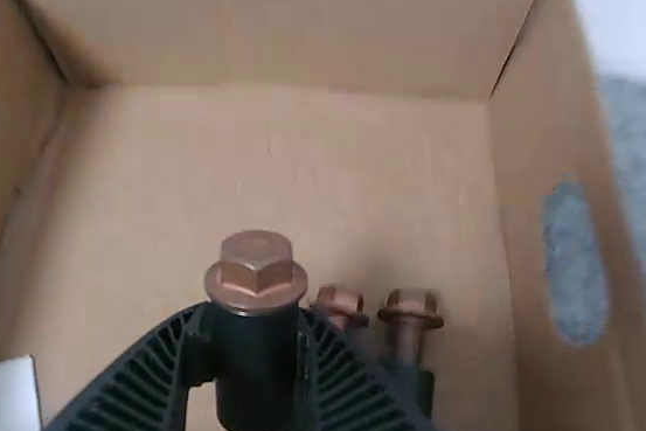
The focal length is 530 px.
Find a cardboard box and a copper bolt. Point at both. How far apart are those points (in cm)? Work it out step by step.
Cardboard box: pixel (123, 110), depth ~ 23.6 cm
Copper bolt: pixel (408, 313), depth ~ 17.5 cm
Offset in the image plane ~ 13.9 cm
Depth offset = 23.6 - 17.5 = 6.1 cm
Straight-line distance = sqrt(offset in the image plane**2 + depth offset**2) = sqrt(13.9**2 + 6.1**2) = 15.2 cm
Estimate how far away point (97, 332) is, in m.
0.189
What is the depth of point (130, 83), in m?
0.243
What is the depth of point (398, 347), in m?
0.174
